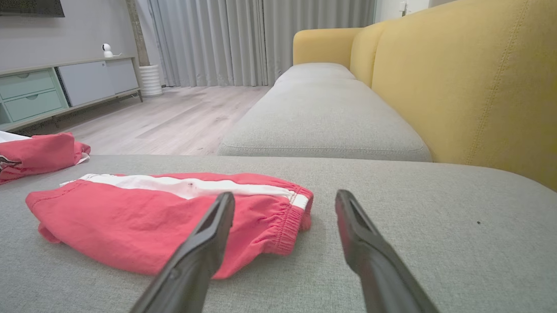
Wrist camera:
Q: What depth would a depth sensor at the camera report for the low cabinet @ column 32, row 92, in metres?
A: 1.793 metres.
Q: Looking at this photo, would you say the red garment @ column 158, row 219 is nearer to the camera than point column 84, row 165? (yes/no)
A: Yes.
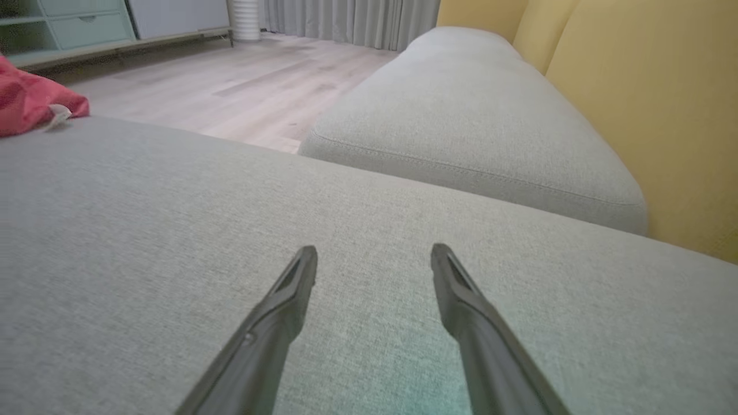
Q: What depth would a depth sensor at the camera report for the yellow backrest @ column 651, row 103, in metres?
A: 0.487 metres.
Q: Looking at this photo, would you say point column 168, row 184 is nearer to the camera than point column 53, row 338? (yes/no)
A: No.
